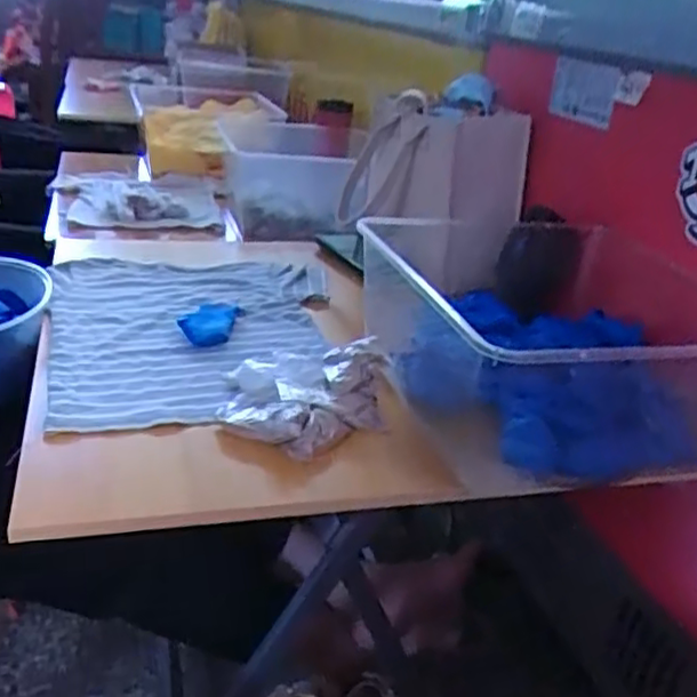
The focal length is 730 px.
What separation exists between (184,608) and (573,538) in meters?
0.63

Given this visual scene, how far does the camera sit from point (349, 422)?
66.3 cm

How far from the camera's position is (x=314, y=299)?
0.97 metres

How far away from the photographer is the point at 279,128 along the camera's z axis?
7.432ft

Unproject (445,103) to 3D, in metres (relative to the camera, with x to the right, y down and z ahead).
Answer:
(0.176, -0.448, 1.341)

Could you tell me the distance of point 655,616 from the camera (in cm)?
100.9

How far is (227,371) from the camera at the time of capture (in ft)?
2.35

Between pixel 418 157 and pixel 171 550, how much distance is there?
70.2 cm

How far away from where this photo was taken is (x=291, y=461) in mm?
604

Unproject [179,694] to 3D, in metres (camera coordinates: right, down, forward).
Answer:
(-0.230, 0.472, 1.002)

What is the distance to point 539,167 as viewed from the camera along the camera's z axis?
1.21 metres

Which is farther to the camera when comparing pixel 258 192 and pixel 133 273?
pixel 258 192

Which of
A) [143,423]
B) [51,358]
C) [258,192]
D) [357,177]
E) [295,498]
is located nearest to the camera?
[295,498]

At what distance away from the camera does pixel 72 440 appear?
60.1 cm

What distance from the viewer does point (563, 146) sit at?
122.1cm

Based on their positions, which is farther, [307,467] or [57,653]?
[57,653]

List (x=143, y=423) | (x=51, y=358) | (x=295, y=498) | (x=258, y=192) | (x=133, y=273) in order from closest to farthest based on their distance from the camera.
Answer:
(x=295, y=498), (x=143, y=423), (x=51, y=358), (x=133, y=273), (x=258, y=192)

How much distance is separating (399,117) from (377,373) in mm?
735

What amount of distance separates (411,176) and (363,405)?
57.5 centimetres

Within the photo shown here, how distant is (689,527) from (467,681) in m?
0.40

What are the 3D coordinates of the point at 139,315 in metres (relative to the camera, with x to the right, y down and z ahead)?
(-0.235, -0.037, 0.827)

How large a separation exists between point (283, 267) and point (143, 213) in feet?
1.53

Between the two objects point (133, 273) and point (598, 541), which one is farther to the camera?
point (598, 541)
